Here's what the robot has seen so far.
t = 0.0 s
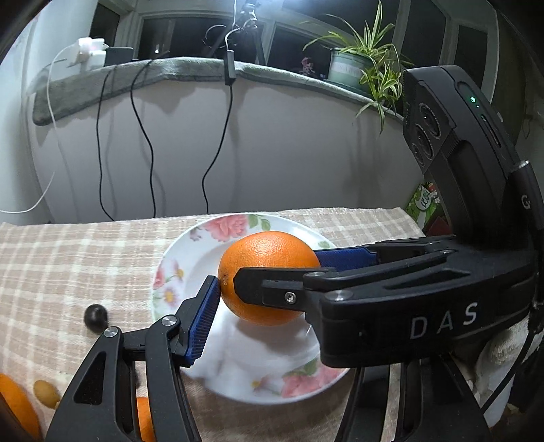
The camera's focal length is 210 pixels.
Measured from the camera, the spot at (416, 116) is 7.7 centimetres away.
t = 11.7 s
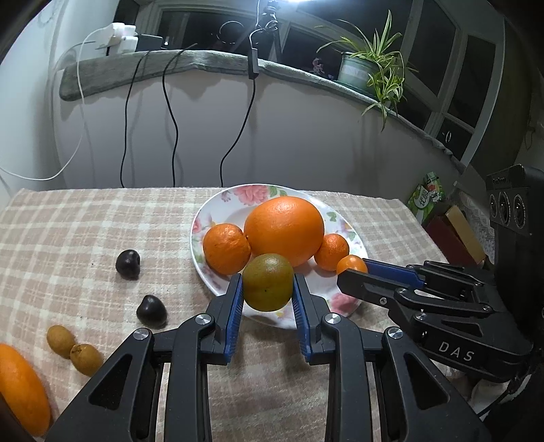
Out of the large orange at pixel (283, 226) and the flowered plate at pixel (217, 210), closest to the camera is the large orange.
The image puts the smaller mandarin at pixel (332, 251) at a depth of 18.7 centimetres.
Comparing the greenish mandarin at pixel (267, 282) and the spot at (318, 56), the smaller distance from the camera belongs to the greenish mandarin at pixel (267, 282).
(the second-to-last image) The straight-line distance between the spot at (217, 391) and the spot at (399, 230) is 36.8 centimetres.
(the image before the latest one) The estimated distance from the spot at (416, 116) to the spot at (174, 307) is 19.5 centimetres.
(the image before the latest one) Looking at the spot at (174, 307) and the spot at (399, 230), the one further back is the spot at (399, 230).
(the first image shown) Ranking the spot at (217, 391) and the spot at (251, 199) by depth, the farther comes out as the spot at (251, 199).
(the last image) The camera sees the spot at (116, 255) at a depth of 16.4 centimetres.
